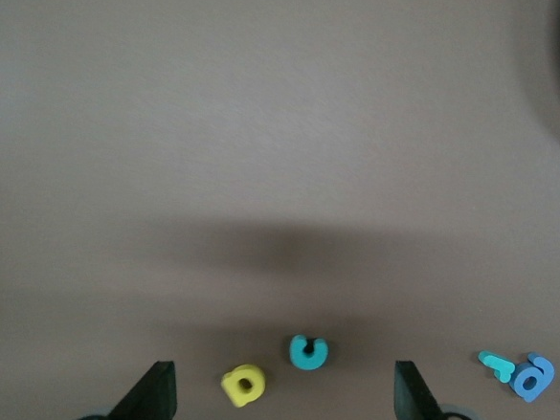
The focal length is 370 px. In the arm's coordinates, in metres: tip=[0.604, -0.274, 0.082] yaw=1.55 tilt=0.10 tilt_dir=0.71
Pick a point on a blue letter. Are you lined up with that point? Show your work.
Blue letter: at (530, 374)
Going straight down, the gripper lands at: (285, 298)
Offset right in the picture ≈ 0.176 m
Offset up in the picture ≈ -0.062 m
Picture right, in the arm's axes = (cos(yaw), sin(yaw)) = (cos(1.55), sin(1.55)) = (0.021, 1.000)
Picture up, in the arm's axes = (-sin(yaw), cos(yaw)) = (-1.000, 0.021)
Move = offset right * picture right + offset up * picture up = 0.176 * (0.021, 1.000) + (-0.062) * (-1.000, 0.021) = (0.066, 0.175) m
New position = tip + move = (0.604, -0.274) + (0.066, 0.175) = (0.670, -0.099) m
Length of the move = sqrt(0.066^2 + 0.175^2) = 0.187 m
Lined up (within 0.02 m)? 0.187 >= 0.02, so no
